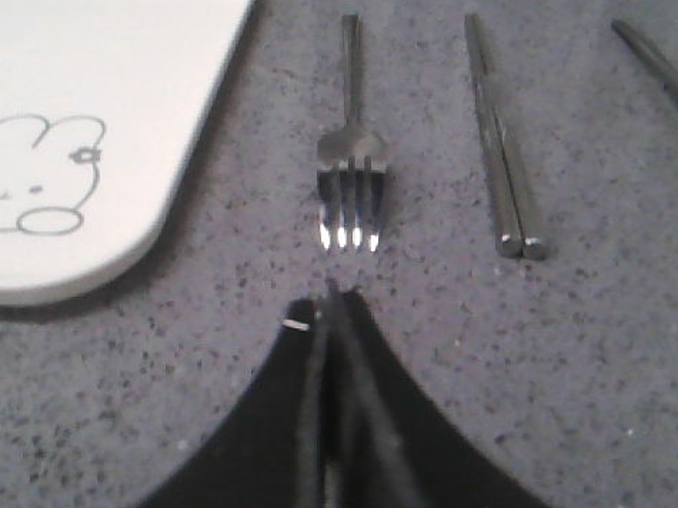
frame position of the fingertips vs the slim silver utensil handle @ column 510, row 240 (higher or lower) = lower
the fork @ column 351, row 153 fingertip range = 13 centimeters
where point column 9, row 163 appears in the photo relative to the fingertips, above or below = above
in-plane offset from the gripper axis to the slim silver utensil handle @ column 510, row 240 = right by 6 centimeters, down by 3 centimeters
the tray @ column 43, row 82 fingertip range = 23 centimeters
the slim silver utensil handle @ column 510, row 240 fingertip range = 11 centimeters
